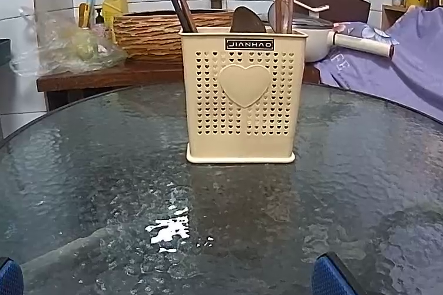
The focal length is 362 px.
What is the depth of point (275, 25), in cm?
38.7
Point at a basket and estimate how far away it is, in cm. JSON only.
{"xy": [151, 33], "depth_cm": 94.5}
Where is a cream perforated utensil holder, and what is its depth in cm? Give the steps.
Pixel: (240, 99)
Edge pixels: (185, 95), (299, 95)
Apparent size = 299 - 185 = 114 px
True size ~ 13.0 cm
Depth = focal length * true size / apparent size = 362 * 13.0 / 114 = 41.3 cm
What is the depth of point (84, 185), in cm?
40.1
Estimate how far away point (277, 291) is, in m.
0.245
